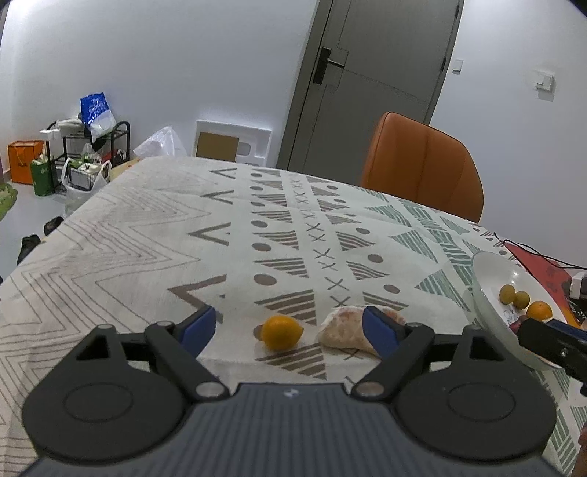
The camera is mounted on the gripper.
(1) Which border of the image, right or left, is farther from the white plate located at x=494, y=270?
Solution: Left.
(2) Suppose the lens faces north horizontally: is the white plate located at x=494, y=270 more to the west or east of the image centre?
Solution: East.
